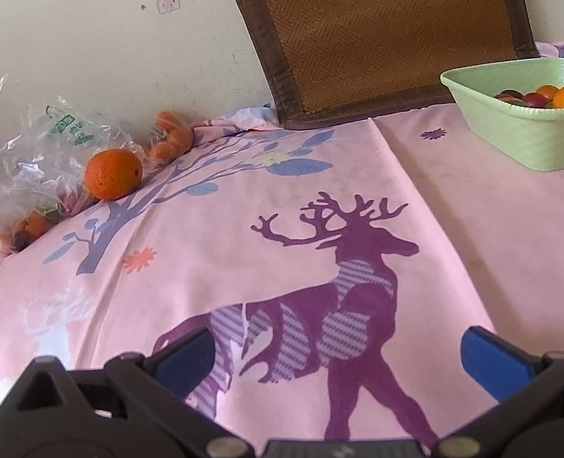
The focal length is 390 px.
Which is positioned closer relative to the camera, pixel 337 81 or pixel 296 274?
pixel 296 274

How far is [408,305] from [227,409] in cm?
10.0

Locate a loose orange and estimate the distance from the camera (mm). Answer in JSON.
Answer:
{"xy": [113, 174], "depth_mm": 431}

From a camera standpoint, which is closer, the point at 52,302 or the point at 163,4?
the point at 52,302

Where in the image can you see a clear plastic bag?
(25, 164)

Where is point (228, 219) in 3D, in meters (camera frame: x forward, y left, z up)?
(0.314, 0.043, 0.008)

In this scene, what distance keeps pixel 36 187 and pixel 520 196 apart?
1.781ft

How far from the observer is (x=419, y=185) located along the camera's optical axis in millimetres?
273

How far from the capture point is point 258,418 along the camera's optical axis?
0.523 ft

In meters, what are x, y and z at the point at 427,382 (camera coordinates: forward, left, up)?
(0.147, -0.059, -0.064)

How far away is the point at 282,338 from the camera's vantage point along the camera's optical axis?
193mm

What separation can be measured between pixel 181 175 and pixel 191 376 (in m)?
0.361

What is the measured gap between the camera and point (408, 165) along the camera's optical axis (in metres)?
0.304

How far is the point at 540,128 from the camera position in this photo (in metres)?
0.215

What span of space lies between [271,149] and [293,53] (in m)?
0.168

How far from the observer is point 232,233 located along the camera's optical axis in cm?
29.3

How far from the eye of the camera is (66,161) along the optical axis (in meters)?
0.484

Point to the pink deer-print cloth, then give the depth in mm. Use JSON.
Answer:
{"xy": [311, 214], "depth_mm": 283}

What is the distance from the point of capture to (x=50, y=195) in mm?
455

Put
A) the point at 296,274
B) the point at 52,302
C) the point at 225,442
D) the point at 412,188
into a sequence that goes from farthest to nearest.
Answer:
the point at 52,302 > the point at 412,188 > the point at 296,274 > the point at 225,442
